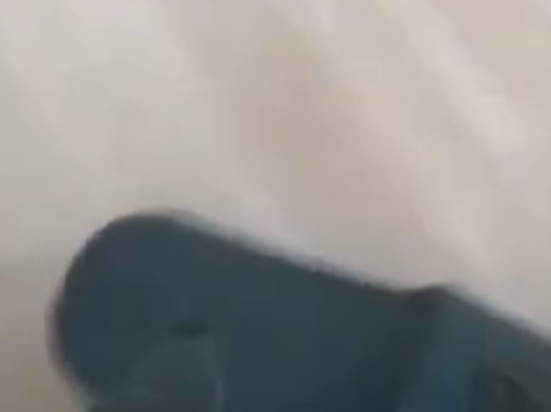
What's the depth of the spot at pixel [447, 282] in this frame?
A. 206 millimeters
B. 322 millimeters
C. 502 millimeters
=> B
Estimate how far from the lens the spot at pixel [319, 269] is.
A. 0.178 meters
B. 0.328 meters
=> B
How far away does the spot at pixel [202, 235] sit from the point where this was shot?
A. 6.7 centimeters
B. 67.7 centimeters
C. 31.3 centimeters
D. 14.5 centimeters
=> C
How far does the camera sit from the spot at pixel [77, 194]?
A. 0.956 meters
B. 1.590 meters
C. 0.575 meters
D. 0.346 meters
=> D
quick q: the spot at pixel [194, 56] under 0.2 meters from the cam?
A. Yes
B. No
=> B
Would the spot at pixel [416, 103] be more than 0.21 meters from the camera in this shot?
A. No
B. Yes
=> B
